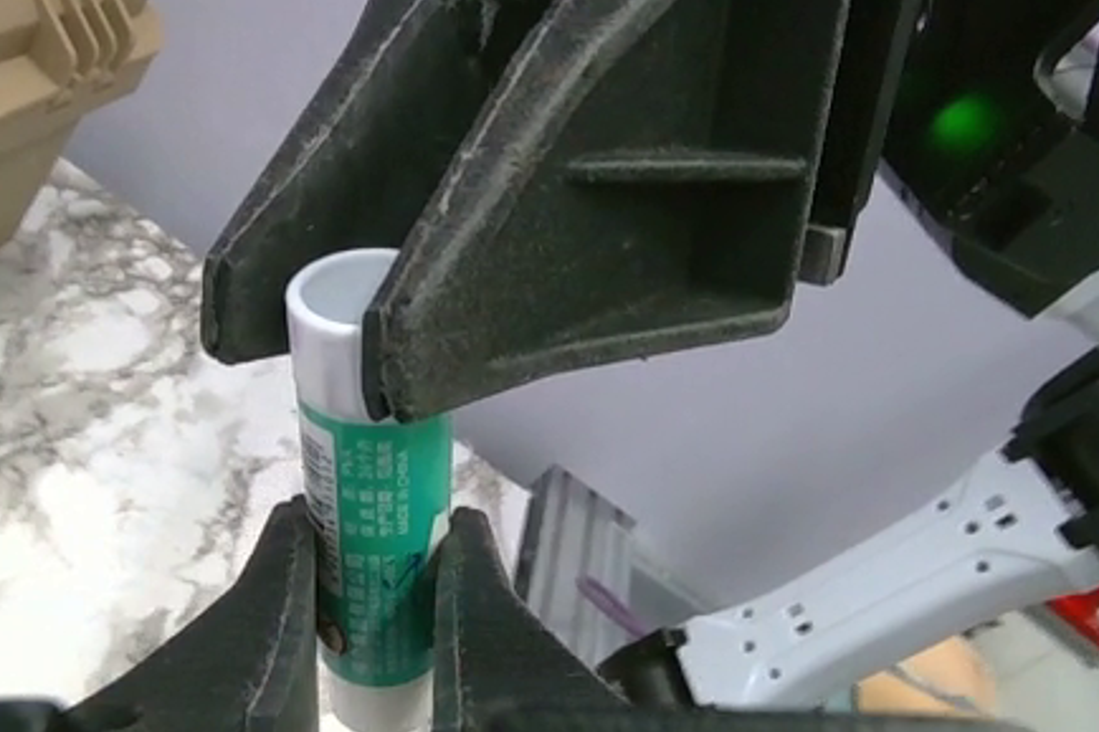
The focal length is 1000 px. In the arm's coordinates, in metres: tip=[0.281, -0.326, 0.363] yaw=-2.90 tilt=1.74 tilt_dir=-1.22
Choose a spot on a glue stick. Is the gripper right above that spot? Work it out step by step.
Glue stick: pixel (373, 474)
Going straight down, the gripper lands at: (391, 530)
Offset right in the picture ≈ -0.015 m
Offset up in the picture ≈ -0.015 m, ignoring height (the point only appears above the landing spot because of the viewpoint)
Picture right, in the arm's axes = (cos(yaw), sin(yaw)) = (cos(-2.90), sin(-2.90)) = (-0.971, -0.239)
Picture up, in the arm's axes = (-sin(yaw), cos(yaw)) = (0.239, -0.971)
Move = offset right × picture right + offset up × picture up = -0.015 × (-0.971, -0.239) + (-0.015) × (0.239, -0.971) = (0.011, 0.018) m
Goal = tip + move = (0.281, -0.326) + (0.011, 0.018) = (0.292, -0.308) m
Distance to move = √(0.011² + 0.018²) = 0.021 m
Lined up (within 0.02 m)? 0.021 ≥ 0.02, so no
